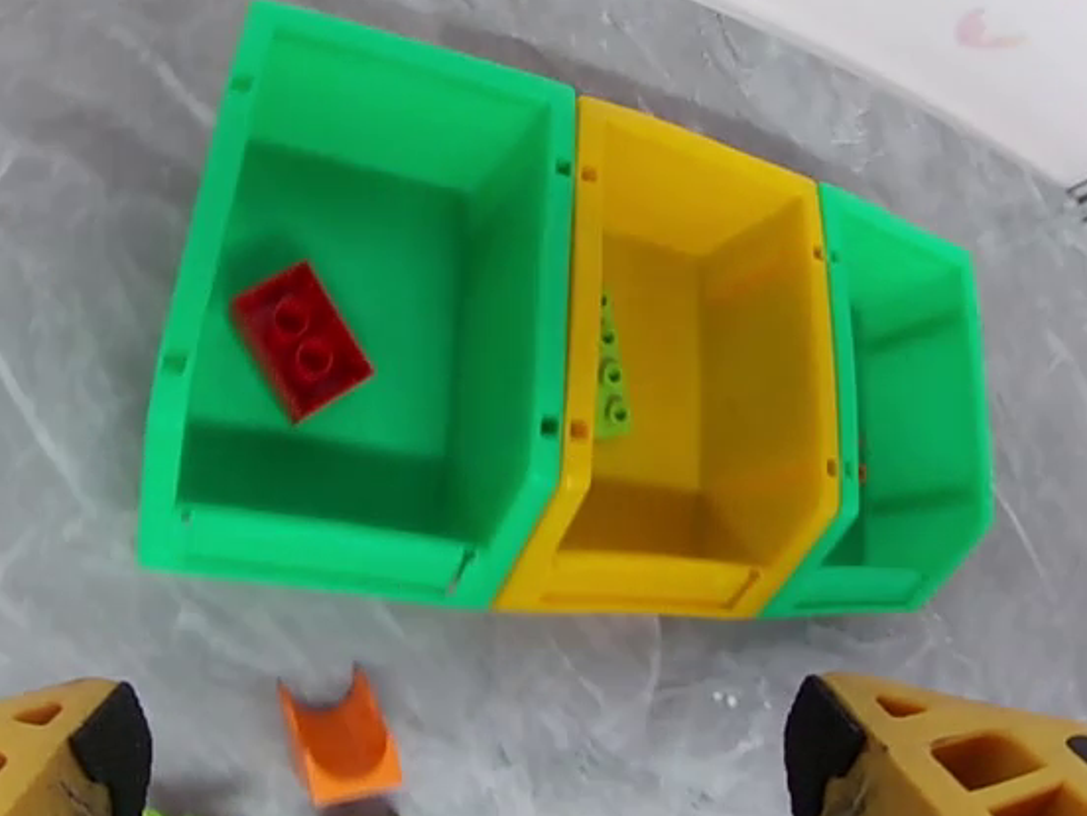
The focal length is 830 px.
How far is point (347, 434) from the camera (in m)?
0.303
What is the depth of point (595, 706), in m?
0.313
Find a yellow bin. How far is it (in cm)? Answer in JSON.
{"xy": [690, 511], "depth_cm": 34.9}
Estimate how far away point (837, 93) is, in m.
0.484
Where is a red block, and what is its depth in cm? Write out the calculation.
Pixel: (308, 353)
Edge pixels: (263, 282), (334, 398)
Size in pixels = √((334 - 263)² + (398 - 282)²) = 136 px
True size ≈ 4.8 cm
Depth = focal length · true size / size in pixels = 830 · 4.8 / 136 = 29.3 cm
